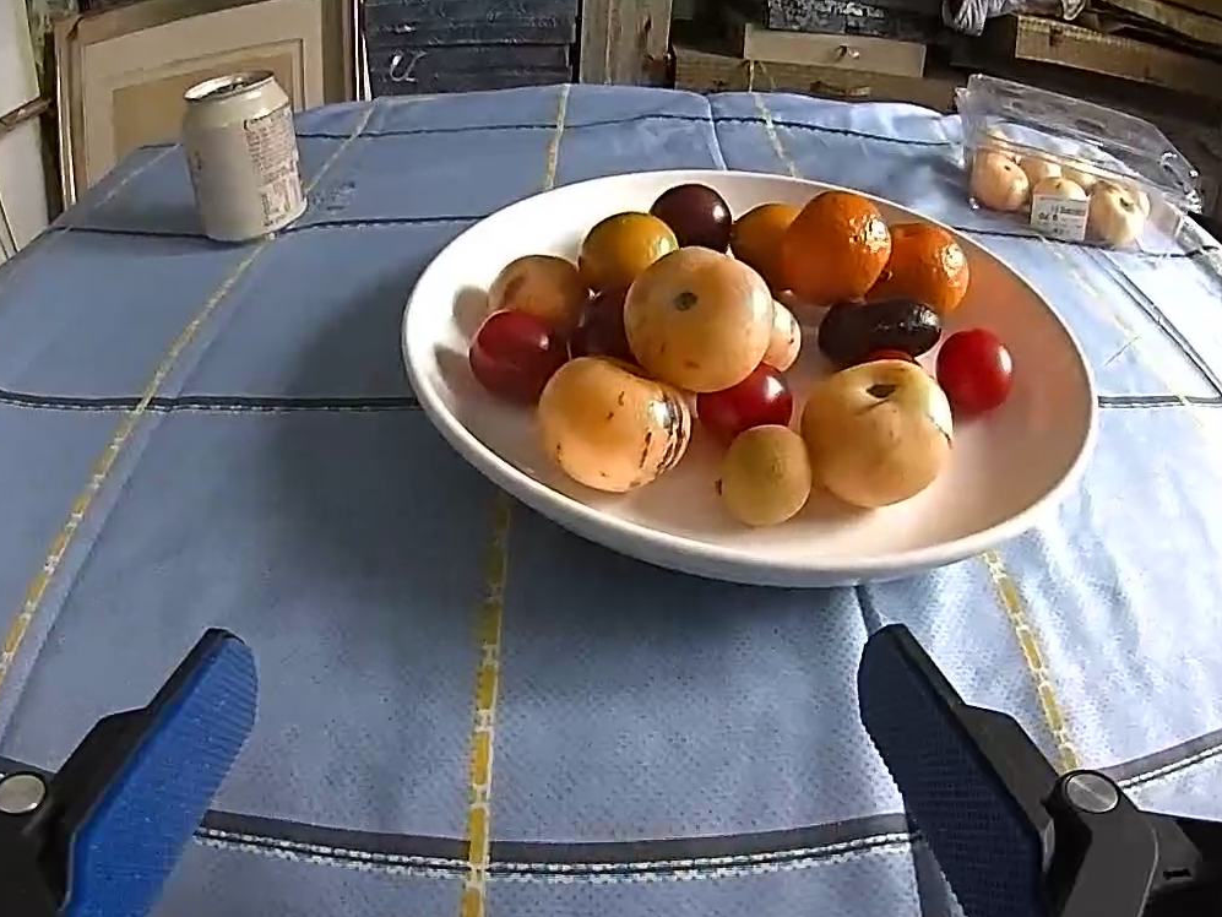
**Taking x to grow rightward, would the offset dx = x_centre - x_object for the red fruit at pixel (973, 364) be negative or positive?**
negative

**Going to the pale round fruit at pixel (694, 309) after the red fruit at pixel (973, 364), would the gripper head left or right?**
left

